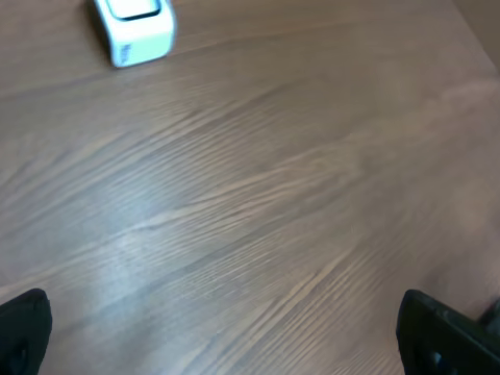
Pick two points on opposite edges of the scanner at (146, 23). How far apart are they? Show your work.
Actual span: about 9.4 cm
Edge pixels: (107, 35), (174, 16)
Span in pixels = sqrt((174 - 107)^2 + (35 - 16)^2) = 70 px
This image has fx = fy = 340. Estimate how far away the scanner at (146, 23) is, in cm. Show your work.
Depth = focal length * actual span / span in pixels = 340 * 9.4 / 70 = 45.7 cm
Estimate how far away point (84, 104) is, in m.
0.439
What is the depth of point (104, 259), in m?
0.393
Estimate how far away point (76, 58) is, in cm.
45.4
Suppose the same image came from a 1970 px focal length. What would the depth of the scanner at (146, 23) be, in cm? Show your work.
Depth = focal length * actual span / span in pixels = 1970 * 9.4 / 70 = 264.5 cm
